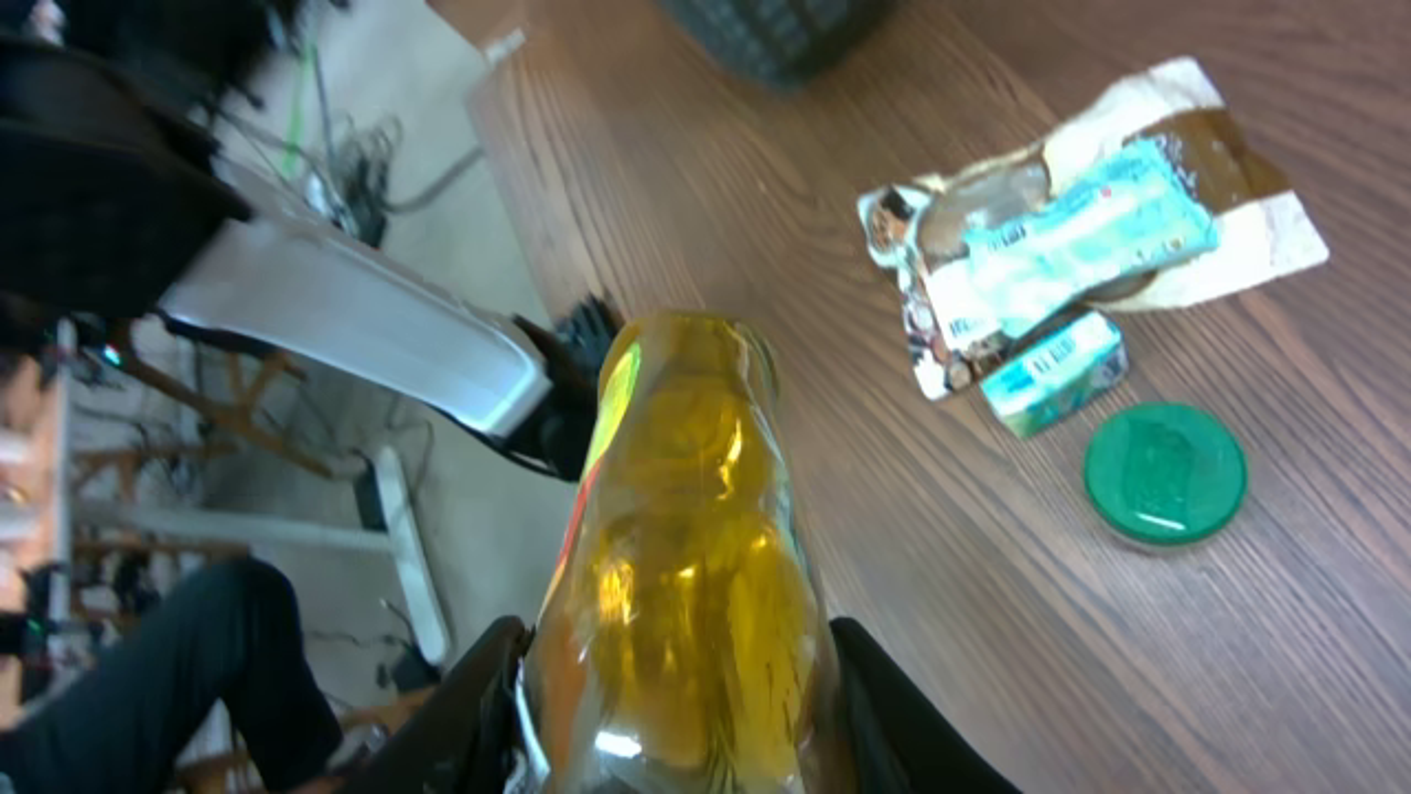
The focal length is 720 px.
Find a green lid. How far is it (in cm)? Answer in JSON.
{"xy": [1162, 470], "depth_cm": 32.5}
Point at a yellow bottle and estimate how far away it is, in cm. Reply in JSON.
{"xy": [684, 695], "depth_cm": 7.5}
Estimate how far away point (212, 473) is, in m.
2.293
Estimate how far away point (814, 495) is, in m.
0.501
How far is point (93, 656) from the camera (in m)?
1.140
